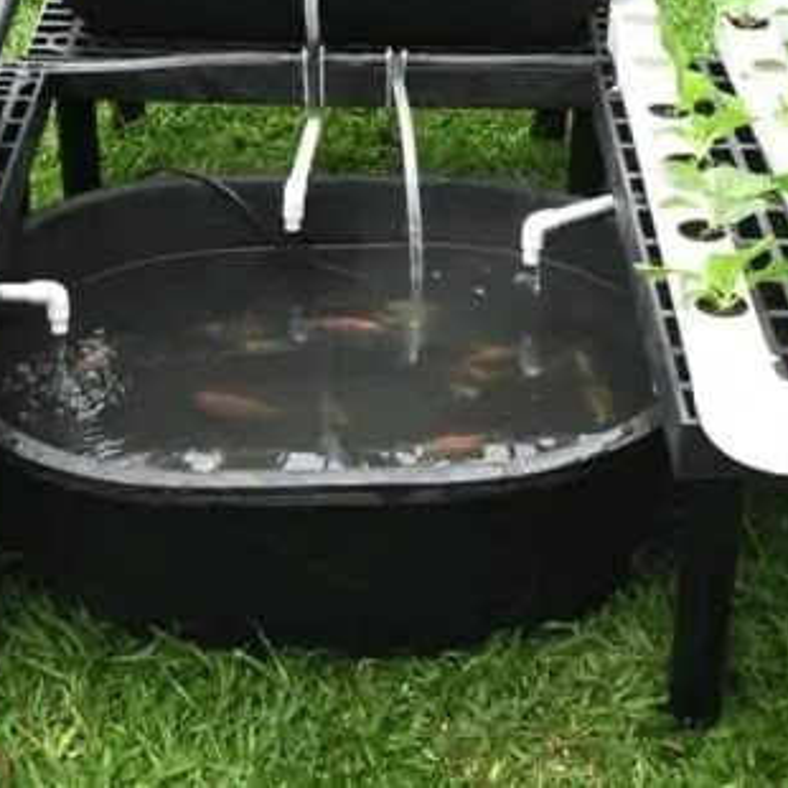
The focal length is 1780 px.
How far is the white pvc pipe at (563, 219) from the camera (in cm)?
179.8
